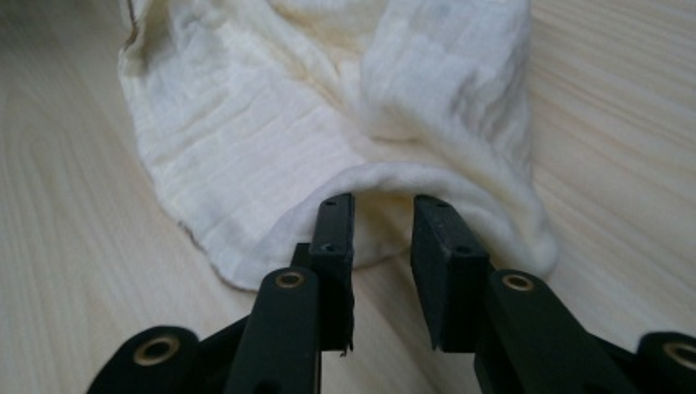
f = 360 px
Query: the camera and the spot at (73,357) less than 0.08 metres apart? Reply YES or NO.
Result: NO.
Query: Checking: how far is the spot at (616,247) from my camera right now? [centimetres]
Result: 11.7 centimetres.
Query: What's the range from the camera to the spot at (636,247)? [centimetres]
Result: 11.6 centimetres.
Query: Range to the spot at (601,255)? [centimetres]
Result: 11.6 centimetres.
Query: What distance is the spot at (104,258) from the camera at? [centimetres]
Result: 14.6 centimetres.
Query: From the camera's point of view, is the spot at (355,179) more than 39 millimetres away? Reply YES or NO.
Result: YES.
